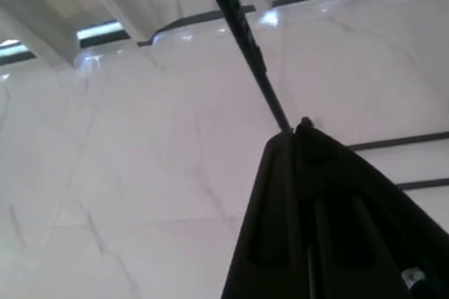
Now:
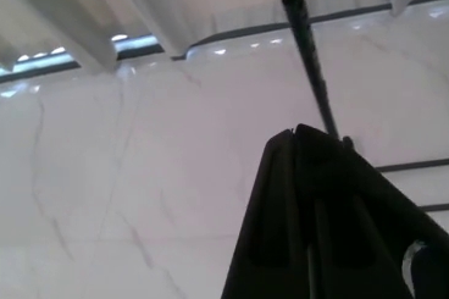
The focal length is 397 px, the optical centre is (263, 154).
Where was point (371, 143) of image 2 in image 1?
[332, 124]
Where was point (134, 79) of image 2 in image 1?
[99, 67]
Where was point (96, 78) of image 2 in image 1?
[64, 66]
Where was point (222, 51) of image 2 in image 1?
[189, 37]
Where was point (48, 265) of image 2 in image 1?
[2, 253]
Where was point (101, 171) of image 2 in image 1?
[61, 158]
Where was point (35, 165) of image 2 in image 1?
out of view
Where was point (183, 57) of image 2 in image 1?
[149, 43]
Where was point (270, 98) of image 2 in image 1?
[232, 81]
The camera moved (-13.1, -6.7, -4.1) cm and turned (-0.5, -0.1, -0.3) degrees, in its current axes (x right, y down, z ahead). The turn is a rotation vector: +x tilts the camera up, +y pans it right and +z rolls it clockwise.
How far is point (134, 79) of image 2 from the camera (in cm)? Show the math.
Match in image 1: (99, 67)
Lens distortion: small
Without the rotation = (99, 67) rotated by (0.5, 0.1, 0.3) degrees = (100, 63)
Shift in x = 100 - 134 = -34 px
Pixels from centre = 100 - 263 = -163 px
Depth = (focal length * move right - pixels from centre * move ahead) / shift = (397 * (-13.1) - (-163) * (-4.1)) / (-34) = (-5200.7 - 668.3) / (-34) = -5869 / (-34) = 172.6 cm
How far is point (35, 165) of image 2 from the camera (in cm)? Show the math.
Match in image 1: out of view, so can't triangulate
Estimated depth ≈ 161.3 cm
